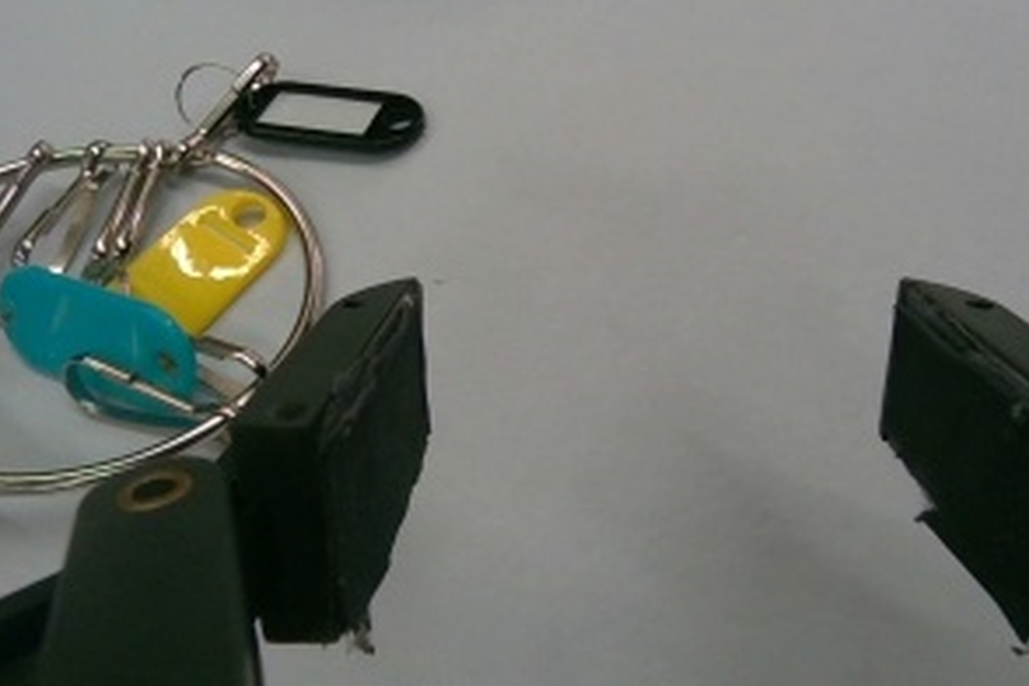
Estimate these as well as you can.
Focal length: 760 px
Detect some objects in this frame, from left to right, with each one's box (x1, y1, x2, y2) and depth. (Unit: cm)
1. yellow key tag: [126, 189, 287, 336], 15.9 cm
2. black key tag: [238, 80, 427, 150], 18.6 cm

